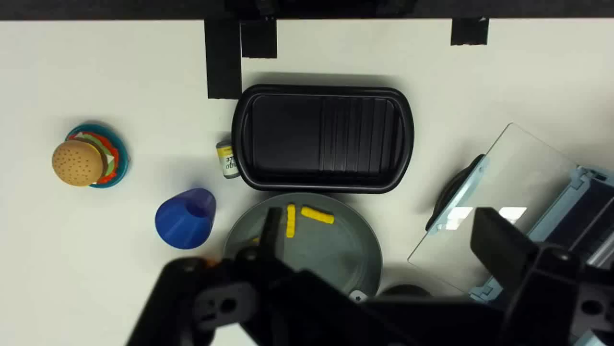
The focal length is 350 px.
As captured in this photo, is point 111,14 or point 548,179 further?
point 548,179

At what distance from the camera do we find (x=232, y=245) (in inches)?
22.00

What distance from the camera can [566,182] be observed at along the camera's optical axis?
544 mm

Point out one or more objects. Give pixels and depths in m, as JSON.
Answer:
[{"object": "grey plate", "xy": [330, 248], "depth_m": 0.581}, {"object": "oven", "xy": [578, 218], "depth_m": 0.492}]

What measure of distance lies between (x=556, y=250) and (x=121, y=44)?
560 mm

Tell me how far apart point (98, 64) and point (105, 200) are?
0.213 m

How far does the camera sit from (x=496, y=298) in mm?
561

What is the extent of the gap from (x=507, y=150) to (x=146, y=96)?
1.794 ft

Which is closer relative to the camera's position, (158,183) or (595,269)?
(595,269)

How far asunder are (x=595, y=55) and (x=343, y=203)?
40.6 centimetres

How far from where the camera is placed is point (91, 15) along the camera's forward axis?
1.656ft

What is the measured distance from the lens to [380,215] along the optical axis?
0.567 metres

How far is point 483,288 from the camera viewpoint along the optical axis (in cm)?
57.9

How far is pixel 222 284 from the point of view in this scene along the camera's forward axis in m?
0.111

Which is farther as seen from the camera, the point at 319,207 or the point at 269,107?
the point at 319,207

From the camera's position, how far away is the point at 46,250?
1.966 ft

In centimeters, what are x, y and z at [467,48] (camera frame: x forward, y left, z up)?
(49.0, -22.1, 17.5)

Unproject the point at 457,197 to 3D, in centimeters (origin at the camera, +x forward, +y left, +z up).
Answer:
(50.2, -21.3, -3.3)
